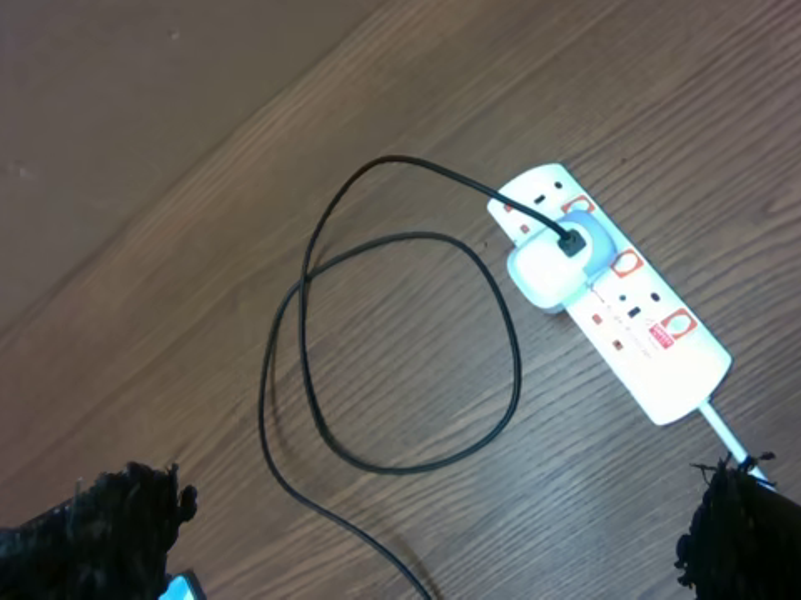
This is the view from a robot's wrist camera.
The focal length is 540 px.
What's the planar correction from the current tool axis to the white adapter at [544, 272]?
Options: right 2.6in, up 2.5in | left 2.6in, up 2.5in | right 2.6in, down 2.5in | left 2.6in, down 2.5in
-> right 2.6in, down 2.5in
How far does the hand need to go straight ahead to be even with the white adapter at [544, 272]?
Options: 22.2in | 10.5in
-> 10.5in
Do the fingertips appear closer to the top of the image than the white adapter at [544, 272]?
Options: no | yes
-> no
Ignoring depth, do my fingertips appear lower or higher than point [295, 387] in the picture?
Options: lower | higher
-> lower
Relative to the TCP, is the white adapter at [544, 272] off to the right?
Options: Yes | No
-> Yes
